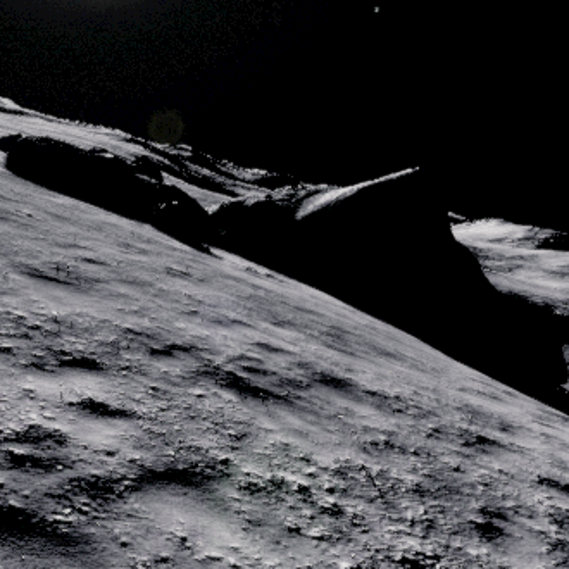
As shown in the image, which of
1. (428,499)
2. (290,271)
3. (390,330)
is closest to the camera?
(428,499)

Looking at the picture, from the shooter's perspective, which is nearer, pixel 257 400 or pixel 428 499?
pixel 428 499

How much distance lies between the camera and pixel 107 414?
550 centimetres

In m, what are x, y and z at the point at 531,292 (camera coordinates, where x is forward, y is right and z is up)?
(72.31, 28.42, -0.30)

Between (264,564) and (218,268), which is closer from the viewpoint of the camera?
(264,564)

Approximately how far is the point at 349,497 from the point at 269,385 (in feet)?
7.71

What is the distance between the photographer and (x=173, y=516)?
174 inches

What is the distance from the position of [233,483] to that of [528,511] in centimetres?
355

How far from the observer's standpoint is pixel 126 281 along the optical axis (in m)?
10.2

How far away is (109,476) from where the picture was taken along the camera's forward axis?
4571 millimetres

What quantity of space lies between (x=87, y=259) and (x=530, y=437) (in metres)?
8.40

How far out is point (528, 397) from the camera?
570 inches

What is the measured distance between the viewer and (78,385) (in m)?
5.85

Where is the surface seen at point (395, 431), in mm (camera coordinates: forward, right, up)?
(7831, 1343, -1848)

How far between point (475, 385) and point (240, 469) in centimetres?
905

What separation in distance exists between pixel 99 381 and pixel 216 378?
5.72 feet

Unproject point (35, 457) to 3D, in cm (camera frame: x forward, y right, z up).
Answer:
(442, -204, -140)

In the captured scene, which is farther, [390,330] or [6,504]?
[390,330]

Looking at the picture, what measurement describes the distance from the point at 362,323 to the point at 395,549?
10539 millimetres

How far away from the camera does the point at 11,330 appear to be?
21.2ft

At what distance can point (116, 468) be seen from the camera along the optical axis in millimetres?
4719

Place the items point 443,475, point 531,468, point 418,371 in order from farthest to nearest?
1. point 418,371
2. point 531,468
3. point 443,475

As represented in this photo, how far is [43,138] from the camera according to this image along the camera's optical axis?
25.5m
